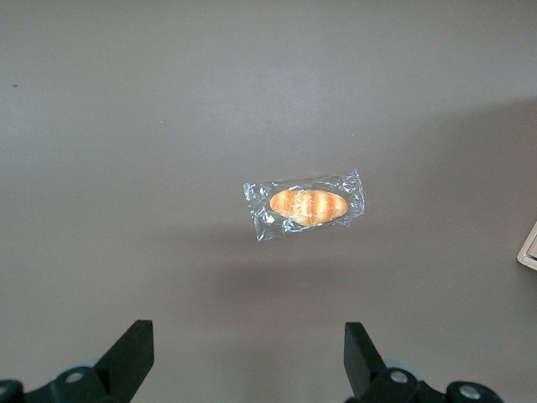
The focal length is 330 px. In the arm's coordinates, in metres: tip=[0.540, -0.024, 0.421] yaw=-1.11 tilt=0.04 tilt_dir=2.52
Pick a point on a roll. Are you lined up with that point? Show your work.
Roll: pixel (306, 206)
Spot straight below the gripper: (270, 193)
Gap right in the picture ~ 0.061 m
Gap up in the picture ~ -0.017 m
Picture right, in the arm's axes = (cos(yaw), sin(yaw)) = (cos(-1.11), sin(-1.11)) = (0.445, -0.896)
Picture up, in the arm's axes = (-sin(yaw), cos(yaw)) = (0.896, 0.445)
Move = gap right * picture right + gap up * picture up = 0.061 * (0.445, -0.896) + (-0.017) * (0.896, 0.445) = (0.012, -0.062) m
Goal = tip + move = (0.540, -0.024) + (0.012, -0.062) = (0.552, -0.086) m
Length of the move = sqrt(0.012**2 + (-0.062)**2) = 0.063 m
Lined up (within 0.02 m)? 0.063 >= 0.02, so no
